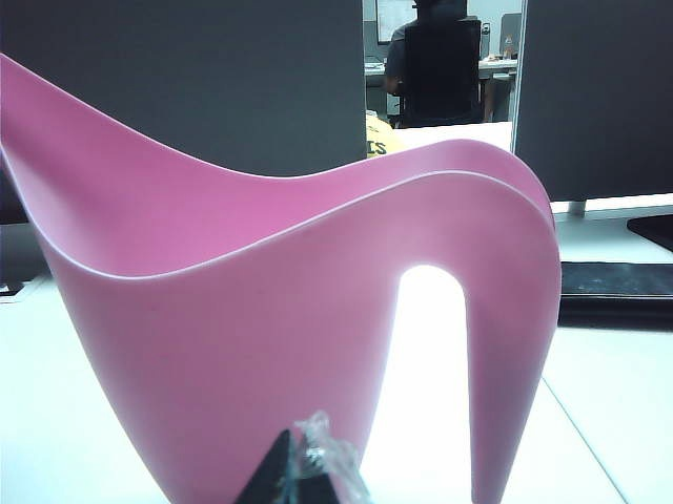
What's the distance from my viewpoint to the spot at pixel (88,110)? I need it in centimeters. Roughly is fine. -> 23 centimeters
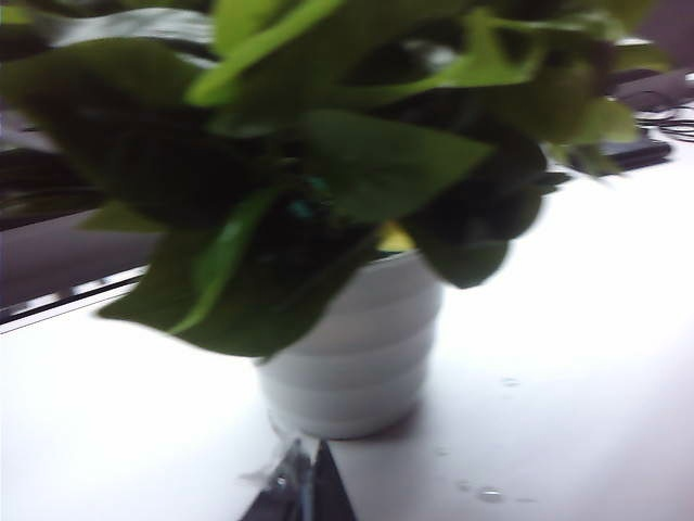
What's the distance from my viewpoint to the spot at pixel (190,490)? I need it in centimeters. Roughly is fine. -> 28 centimeters
